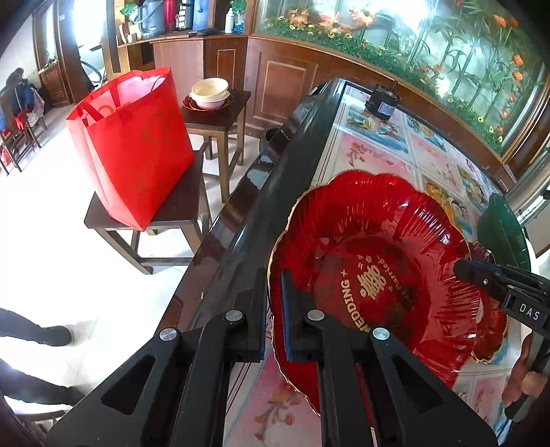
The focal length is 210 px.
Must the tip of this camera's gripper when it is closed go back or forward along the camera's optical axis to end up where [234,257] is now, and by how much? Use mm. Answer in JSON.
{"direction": "forward", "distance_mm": 30}

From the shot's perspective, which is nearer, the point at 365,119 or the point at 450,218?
the point at 450,218

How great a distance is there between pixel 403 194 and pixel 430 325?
0.13 metres

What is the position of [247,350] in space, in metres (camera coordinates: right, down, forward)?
(-0.009, 0.044, 0.065)

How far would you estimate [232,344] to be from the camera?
0.219 ft

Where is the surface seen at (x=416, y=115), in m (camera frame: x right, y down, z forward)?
(0.374, -0.285, 0.404)

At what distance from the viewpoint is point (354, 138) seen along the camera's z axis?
28.2cm

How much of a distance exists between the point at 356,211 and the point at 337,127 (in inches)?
7.22

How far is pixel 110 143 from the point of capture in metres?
0.24

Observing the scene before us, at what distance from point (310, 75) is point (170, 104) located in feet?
3.09

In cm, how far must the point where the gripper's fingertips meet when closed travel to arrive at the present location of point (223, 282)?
4.0

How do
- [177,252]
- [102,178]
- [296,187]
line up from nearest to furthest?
1. [296,187]
2. [102,178]
3. [177,252]

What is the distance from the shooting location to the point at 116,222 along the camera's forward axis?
450 millimetres

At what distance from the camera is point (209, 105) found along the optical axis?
2.249 feet

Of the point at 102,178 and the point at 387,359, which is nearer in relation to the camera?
the point at 387,359

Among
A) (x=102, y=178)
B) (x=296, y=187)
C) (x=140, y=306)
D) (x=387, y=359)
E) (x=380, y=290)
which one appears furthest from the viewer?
(x=140, y=306)

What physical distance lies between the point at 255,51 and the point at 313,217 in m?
1.22

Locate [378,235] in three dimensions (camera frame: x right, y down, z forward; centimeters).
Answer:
(10.2, 1.0, 18.4)

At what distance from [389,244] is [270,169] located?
14.4 centimetres

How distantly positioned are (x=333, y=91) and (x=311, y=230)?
364 mm

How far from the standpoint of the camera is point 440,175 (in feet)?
0.95

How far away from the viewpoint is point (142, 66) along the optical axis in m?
1.10

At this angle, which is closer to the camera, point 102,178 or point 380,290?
point 380,290

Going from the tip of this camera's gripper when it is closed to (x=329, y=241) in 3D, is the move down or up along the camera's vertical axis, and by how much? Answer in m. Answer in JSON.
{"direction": "up", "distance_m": 0.021}

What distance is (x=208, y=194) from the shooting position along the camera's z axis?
1053 mm

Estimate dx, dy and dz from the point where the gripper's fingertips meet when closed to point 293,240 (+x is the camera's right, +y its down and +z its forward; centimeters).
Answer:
(1.5, -2.4, 1.2)

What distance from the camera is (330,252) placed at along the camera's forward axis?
0.17 m
